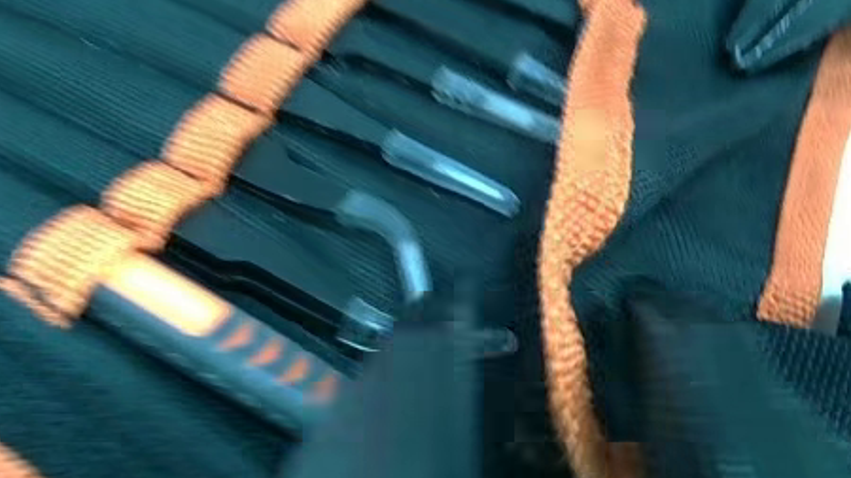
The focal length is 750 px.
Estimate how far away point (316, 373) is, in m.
0.10
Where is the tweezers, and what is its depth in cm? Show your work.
Location: (418, 172)
Edge pixels: (292, 94), (519, 208)
Span in pixels = sqrt((519 - 292)^2 + (208 - 94)^2) = 254 px
Real span: about 4.3 cm
Depth = focal length * real span / span in pixels = 750 * 4.3 / 254 = 12.7 cm
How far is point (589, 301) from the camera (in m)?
0.09
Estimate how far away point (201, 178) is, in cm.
11.4
